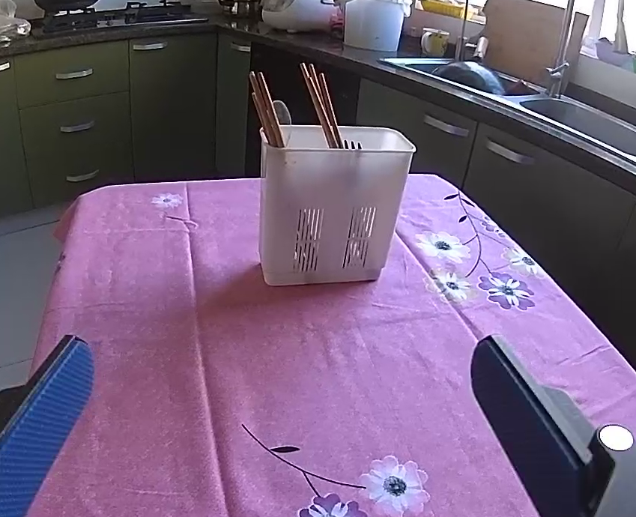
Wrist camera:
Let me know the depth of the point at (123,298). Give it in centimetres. 44.0
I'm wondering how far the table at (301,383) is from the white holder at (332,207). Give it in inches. 6.6
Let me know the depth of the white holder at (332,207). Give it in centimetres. 44.2
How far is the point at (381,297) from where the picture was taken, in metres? 0.494
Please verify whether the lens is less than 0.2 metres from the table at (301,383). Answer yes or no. no
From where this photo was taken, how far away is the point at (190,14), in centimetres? 203.3
